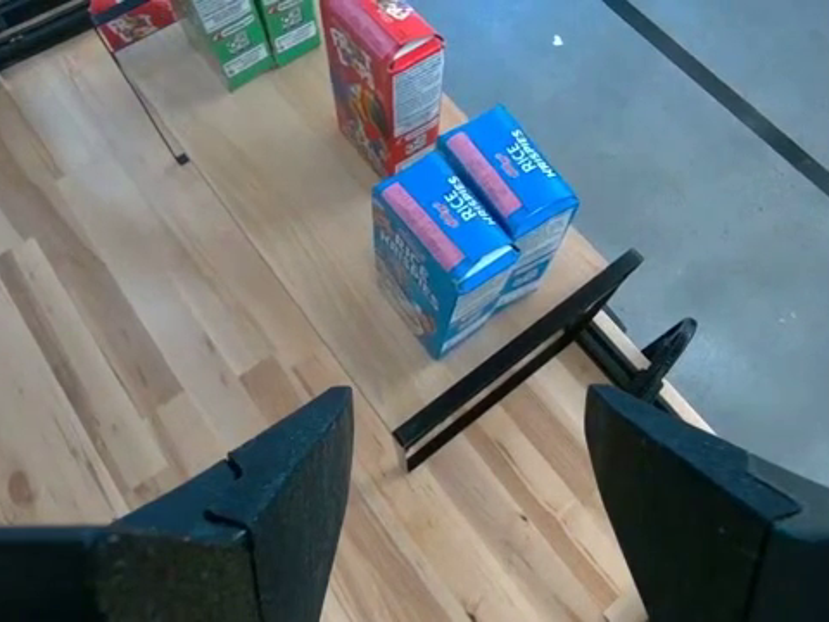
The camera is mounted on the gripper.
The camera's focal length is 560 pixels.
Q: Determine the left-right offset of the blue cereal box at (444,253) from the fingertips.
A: Left 0.001 m
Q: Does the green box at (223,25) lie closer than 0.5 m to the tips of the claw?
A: Yes
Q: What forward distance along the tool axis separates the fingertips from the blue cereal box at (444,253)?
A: Roughly 0.162 m
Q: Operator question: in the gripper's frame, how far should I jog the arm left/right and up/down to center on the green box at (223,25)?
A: Left 0.154 m, then up 0.107 m
